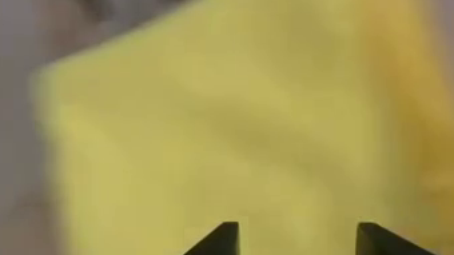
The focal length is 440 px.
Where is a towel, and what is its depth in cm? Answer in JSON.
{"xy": [258, 140], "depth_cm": 20.5}
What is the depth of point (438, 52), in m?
0.20
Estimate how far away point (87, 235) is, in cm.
23.5
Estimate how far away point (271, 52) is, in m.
0.20
